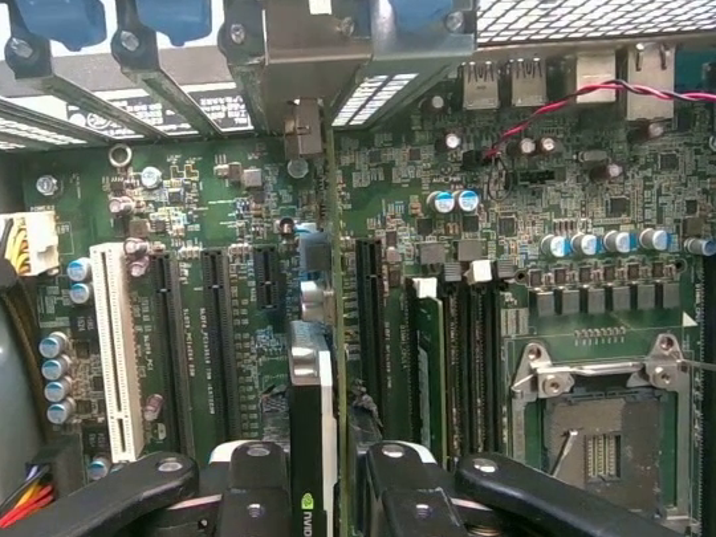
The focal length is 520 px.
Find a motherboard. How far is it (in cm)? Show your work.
Pixel: (505, 304)
Edges: (40, 310), (703, 302)
Size in the image = sqrt((703 - 40)^2 + (310 - 302)^2) = 663 px
True size: about 27.4 cm
Depth = focal length * true size / size in the image = 520 * 27.4 / 663 = 21.5 cm
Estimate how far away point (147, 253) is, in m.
0.206
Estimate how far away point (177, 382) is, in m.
0.214
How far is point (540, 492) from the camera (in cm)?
8.9
